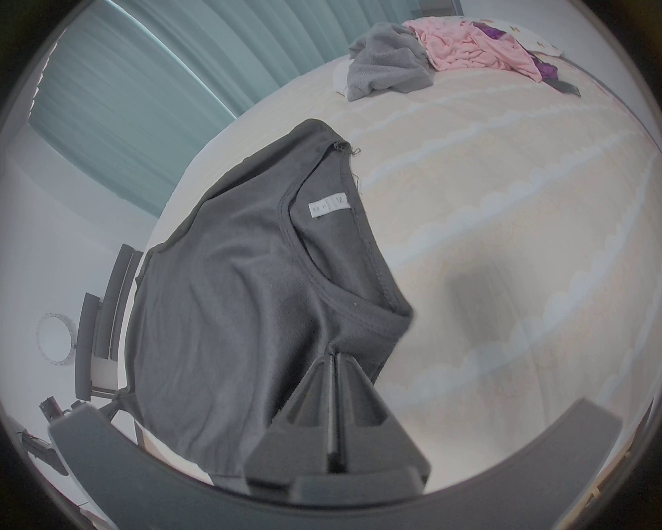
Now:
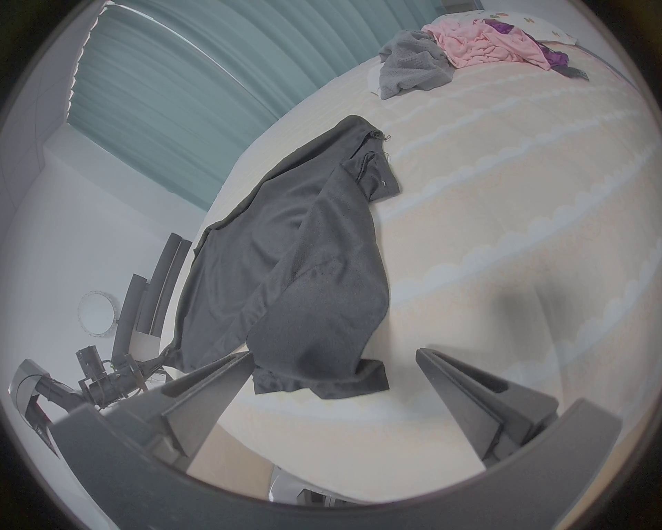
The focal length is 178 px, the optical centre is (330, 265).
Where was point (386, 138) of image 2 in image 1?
[354, 152]
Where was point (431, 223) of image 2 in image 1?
[421, 297]
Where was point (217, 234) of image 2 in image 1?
[159, 259]
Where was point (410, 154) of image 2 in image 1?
[388, 178]
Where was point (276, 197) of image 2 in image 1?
[217, 223]
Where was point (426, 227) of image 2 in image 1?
[414, 304]
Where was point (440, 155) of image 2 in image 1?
[430, 185]
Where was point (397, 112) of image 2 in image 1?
[368, 118]
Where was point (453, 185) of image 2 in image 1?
[451, 236]
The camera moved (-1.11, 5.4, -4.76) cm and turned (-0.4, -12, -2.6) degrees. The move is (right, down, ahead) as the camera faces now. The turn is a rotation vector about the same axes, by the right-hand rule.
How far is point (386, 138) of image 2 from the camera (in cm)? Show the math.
Match in image 1: (354, 152)
Lens distortion: too large to triangulate
Depth by eye ≈ 20.3 cm
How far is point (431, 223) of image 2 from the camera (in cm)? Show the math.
Match in image 1: (421, 297)
Lens distortion: too large to triangulate
Depth by eye ≈ 12.9 cm
